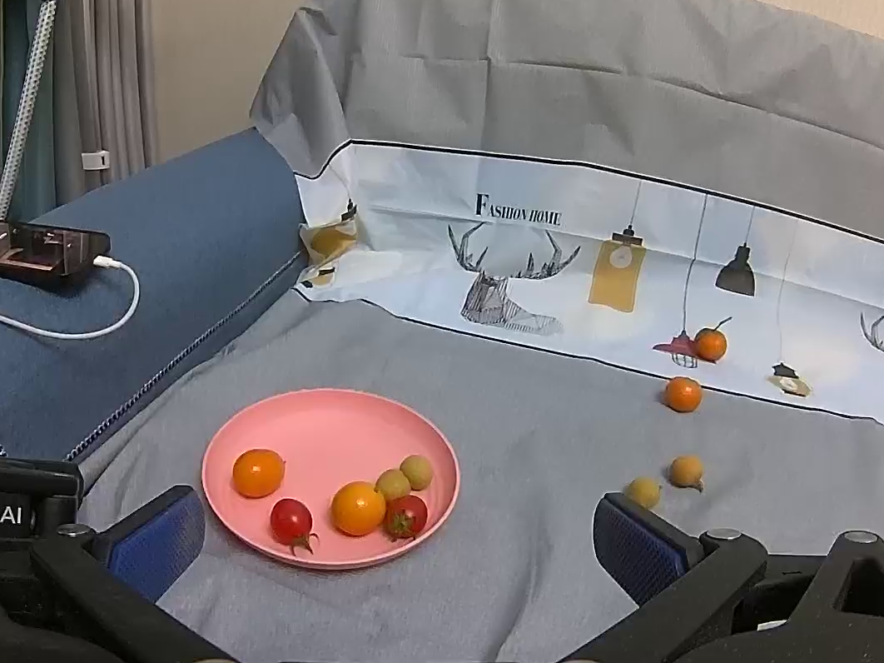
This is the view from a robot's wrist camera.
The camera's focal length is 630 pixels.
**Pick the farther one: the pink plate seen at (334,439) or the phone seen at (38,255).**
the pink plate

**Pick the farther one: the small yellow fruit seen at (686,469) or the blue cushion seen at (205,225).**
the blue cushion

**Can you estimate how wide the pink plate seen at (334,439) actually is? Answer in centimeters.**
19.7 centimeters

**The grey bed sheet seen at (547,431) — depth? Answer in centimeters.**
56.7 centimeters

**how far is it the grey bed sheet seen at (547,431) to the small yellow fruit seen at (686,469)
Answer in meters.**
0.135 meters

